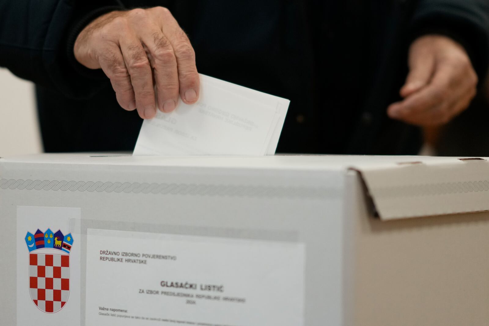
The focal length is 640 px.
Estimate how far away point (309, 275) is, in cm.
50.6
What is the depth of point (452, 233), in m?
0.561
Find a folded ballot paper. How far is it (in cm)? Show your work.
Pixel: (216, 124)
Endpoints: (139, 136), (285, 112)
Size in the image = √((285 − 139)² + (136 − 112)²) = 148 px
True size ≈ 15.1 cm
Distance from the camera = focal length × true size / size in the image = 640 × 15.1 / 148 = 65.3 cm
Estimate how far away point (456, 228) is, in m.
0.565
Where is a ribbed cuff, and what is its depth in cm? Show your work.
Pixel: (75, 35)
Endpoints: (78, 72), (94, 9)
Size in the image = √((94 − 78)² + (72 − 9)²) = 65 px
True size ≈ 7.2 cm
Distance from the camera = focal length × true size / size in the image = 640 × 7.2 / 65 = 70.9 cm
